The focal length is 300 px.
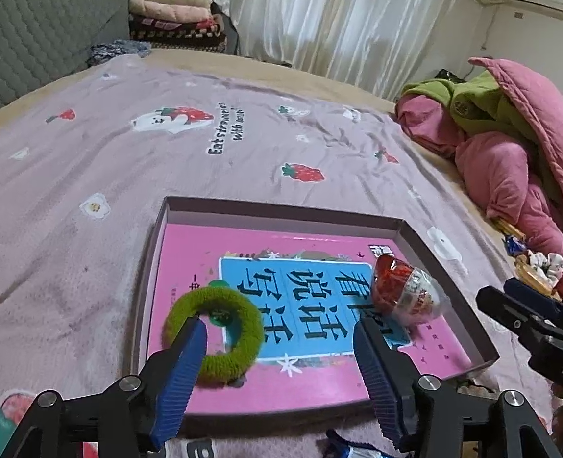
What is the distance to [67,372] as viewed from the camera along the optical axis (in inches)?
6.15

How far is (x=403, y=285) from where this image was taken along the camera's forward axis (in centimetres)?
24.6

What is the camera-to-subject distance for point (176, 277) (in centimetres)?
25.5

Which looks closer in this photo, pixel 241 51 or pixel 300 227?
pixel 300 227

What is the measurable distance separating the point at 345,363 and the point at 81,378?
0.200 m

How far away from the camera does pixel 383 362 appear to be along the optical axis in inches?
3.35

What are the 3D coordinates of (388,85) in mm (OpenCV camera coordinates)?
(1087, -1481, 2709)

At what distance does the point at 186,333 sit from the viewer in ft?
0.331

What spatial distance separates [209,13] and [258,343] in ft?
6.413

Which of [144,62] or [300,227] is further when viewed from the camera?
[144,62]

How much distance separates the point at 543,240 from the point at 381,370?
2.231 feet

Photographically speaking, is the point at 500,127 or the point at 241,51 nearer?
the point at 500,127

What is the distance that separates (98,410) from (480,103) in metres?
1.033

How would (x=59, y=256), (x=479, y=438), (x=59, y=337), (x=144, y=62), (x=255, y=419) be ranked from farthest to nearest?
(x=144, y=62), (x=59, y=256), (x=59, y=337), (x=255, y=419), (x=479, y=438)

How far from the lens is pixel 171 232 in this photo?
0.300 metres

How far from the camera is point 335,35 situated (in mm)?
2310

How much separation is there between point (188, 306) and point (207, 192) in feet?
0.634

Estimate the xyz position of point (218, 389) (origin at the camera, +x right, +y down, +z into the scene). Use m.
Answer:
(-0.042, 0.107, 0.180)

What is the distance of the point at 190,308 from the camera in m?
0.213

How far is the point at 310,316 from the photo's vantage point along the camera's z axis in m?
0.252

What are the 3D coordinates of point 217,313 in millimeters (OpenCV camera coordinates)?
(-52, 68, 236)

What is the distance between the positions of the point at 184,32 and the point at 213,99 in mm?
1243

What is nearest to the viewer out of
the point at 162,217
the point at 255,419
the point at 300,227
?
the point at 255,419
